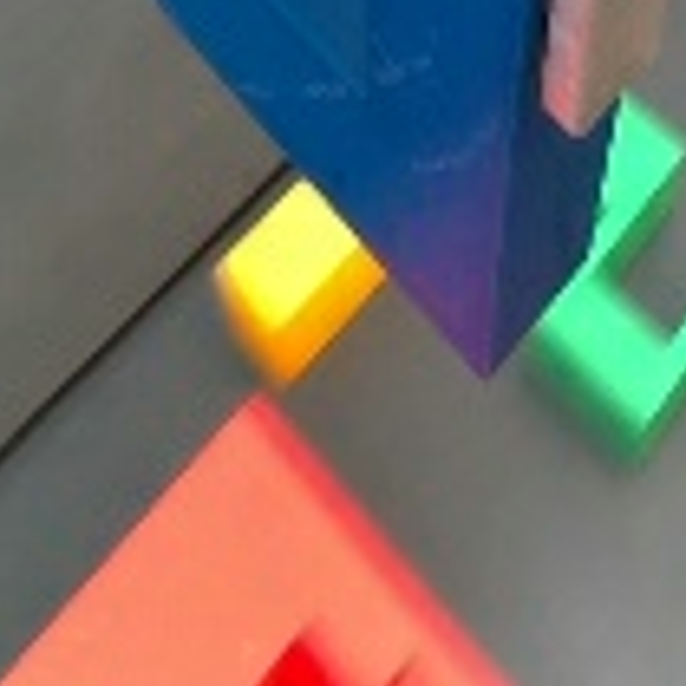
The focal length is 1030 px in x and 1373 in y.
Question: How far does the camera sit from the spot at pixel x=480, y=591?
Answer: 0.414 m from the camera.

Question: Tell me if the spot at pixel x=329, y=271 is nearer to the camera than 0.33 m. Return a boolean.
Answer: false

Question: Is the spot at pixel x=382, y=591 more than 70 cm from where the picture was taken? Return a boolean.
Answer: false

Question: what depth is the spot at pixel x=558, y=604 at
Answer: Depth: 0.409 m.

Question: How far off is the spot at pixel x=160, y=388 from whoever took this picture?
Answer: It's about 0.464 m away.

